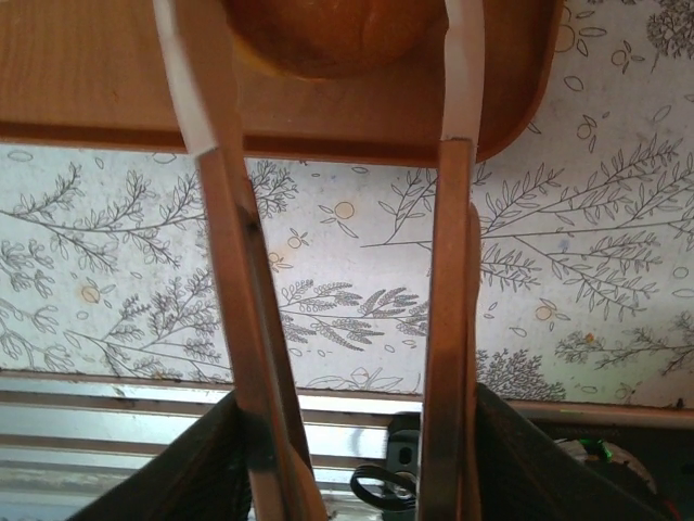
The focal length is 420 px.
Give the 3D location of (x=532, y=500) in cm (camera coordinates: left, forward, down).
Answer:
(-2.9, 6.7, 3.8)

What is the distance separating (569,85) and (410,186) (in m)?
0.073

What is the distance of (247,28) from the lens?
0.122 meters

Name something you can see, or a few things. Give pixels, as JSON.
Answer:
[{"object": "round bun", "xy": [315, 43]}]

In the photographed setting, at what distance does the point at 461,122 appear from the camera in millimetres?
91

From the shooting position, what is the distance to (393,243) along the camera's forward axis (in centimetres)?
19.2

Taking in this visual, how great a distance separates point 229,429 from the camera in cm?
8.0

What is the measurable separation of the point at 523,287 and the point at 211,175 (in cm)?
15.6

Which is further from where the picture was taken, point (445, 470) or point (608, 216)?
point (608, 216)

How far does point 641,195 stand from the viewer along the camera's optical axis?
179mm

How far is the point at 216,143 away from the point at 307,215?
0.324ft

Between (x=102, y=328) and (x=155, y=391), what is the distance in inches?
1.69

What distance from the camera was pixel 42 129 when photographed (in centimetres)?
17.8

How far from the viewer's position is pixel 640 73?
16.3cm

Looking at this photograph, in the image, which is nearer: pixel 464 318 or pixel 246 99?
pixel 464 318

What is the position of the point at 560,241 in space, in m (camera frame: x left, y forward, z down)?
(-0.094, 0.188, -0.010)

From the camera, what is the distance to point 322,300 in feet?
0.667
